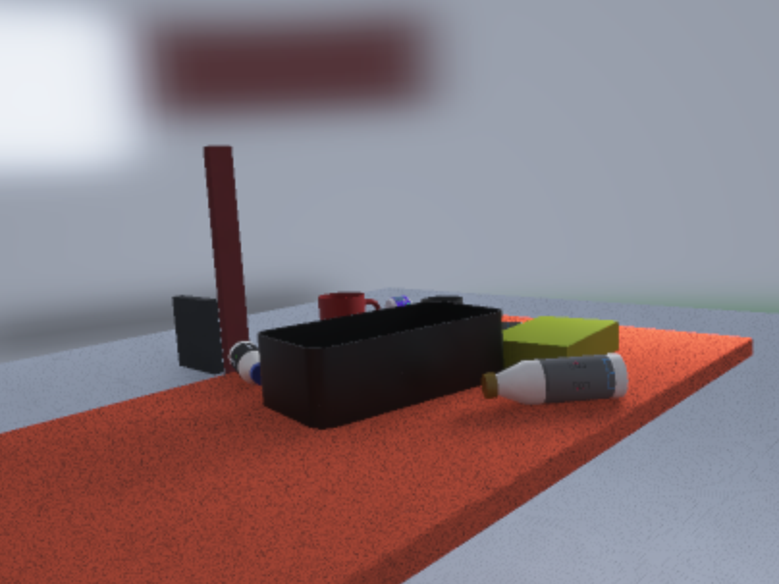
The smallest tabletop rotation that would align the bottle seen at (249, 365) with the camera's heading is 22 deg.
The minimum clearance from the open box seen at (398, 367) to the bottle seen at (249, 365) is 38 mm.
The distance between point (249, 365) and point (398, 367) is 245 mm.
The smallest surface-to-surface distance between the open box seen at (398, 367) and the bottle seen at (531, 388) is 58 mm.
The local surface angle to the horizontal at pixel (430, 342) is 90 deg.
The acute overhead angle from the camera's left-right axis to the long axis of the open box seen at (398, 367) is 37 deg.
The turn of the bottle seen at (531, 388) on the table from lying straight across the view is 6 deg.
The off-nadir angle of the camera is 82 deg.
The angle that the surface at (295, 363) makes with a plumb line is 0 deg.
